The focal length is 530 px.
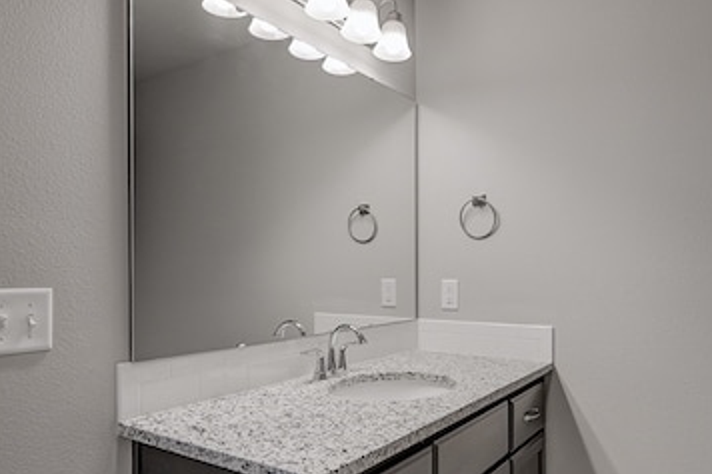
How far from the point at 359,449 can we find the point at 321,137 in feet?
3.83

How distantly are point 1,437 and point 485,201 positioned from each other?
5.42 ft

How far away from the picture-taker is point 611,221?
1780mm

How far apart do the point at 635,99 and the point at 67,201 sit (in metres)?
1.69

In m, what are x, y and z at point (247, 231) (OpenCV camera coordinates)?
(-0.31, -0.01, 1.59)

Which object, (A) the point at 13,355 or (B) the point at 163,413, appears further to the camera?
(B) the point at 163,413

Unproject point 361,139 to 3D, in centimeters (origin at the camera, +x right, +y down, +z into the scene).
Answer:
(3, -35, 204)

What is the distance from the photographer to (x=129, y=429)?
1.18m

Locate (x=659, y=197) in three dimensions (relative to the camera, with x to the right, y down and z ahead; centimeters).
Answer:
(99, -13, 169)

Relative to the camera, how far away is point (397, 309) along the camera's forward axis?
83.5 inches

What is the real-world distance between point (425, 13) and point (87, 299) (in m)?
1.77

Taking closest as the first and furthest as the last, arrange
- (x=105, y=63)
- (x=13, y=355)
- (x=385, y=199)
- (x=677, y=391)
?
1. (x=13, y=355)
2. (x=105, y=63)
3. (x=677, y=391)
4. (x=385, y=199)

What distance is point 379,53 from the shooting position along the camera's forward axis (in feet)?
6.46

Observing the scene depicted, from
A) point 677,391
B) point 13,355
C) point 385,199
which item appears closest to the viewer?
point 13,355

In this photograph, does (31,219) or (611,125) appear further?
(611,125)

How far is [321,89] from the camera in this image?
1.88 metres

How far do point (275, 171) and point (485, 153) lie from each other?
85 centimetres

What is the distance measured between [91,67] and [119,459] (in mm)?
860

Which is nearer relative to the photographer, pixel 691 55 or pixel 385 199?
pixel 691 55

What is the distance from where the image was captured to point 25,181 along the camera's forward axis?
3.64ft

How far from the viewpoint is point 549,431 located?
1.84m

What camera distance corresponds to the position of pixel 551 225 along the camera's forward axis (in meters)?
1.91

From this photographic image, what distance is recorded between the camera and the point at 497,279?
202 cm
